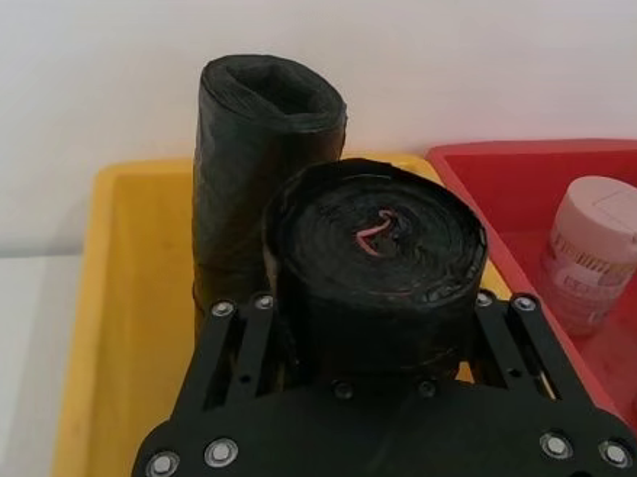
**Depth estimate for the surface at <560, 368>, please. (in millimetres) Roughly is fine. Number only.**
137

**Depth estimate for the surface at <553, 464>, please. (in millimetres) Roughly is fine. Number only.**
106

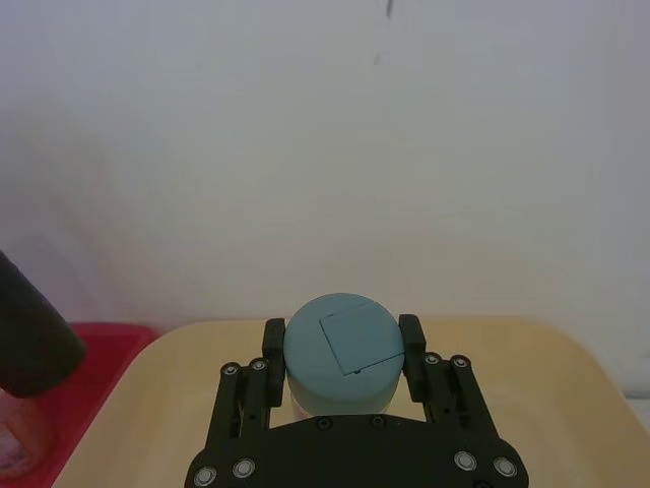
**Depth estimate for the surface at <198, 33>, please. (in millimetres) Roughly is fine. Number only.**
244

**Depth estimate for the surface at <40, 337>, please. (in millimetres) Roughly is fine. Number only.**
222

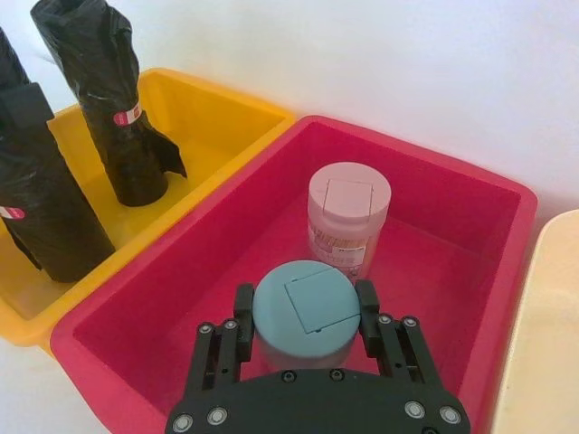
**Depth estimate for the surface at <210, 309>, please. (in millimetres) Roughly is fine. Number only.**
245

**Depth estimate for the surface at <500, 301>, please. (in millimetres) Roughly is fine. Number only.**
173

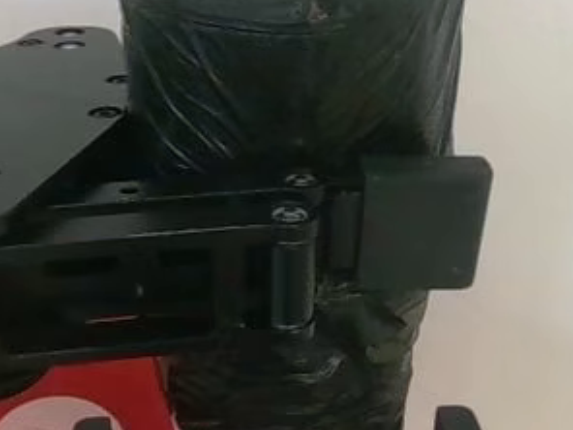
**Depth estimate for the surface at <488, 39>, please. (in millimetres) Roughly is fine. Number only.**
227

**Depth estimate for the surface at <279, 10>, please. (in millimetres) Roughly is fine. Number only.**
94

